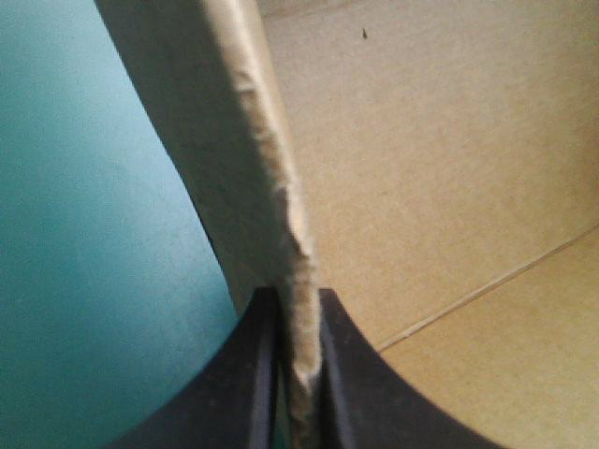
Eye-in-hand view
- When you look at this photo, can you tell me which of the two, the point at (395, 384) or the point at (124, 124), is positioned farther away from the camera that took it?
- the point at (124, 124)
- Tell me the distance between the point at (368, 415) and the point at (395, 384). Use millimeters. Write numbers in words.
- eleven millimetres
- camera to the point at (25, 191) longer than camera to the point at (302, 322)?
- yes
